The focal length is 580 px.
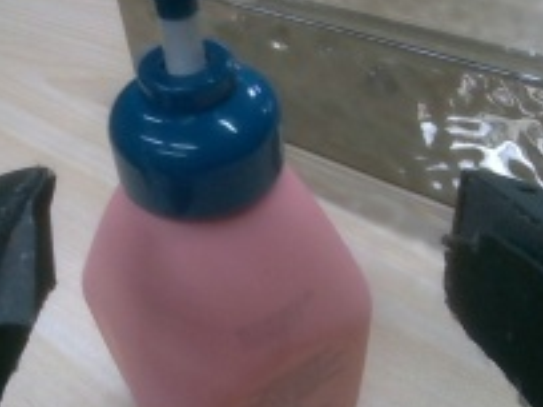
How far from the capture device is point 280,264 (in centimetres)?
13.4

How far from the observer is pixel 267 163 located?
4.91 inches

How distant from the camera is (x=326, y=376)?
0.164 m

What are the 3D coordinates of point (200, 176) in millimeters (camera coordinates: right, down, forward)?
(-15, -5, 116)

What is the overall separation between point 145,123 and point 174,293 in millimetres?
39

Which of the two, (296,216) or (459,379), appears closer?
(296,216)

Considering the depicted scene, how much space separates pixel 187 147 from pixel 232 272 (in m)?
0.031

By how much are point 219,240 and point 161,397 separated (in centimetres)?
4.7

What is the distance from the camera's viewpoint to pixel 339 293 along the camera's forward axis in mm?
149

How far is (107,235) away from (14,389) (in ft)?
0.378

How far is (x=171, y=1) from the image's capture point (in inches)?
4.02

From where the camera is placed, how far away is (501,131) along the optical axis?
0.234 m

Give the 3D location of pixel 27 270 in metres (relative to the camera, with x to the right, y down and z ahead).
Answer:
(-0.037, 0.010, 0.084)

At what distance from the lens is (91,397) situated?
216 millimetres

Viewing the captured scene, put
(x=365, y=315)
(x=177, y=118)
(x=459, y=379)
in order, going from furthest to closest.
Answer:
(x=459, y=379)
(x=365, y=315)
(x=177, y=118)

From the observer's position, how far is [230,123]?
11.6 centimetres

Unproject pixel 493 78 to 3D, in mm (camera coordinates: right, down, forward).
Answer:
(79, -46, 218)

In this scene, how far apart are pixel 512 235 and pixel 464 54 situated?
305mm

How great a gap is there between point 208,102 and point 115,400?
144mm

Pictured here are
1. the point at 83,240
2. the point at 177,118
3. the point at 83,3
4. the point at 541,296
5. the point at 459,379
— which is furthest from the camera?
the point at 83,3

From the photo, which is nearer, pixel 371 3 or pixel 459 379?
pixel 459 379

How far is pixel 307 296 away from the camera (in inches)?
5.52

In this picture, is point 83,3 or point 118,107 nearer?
point 118,107
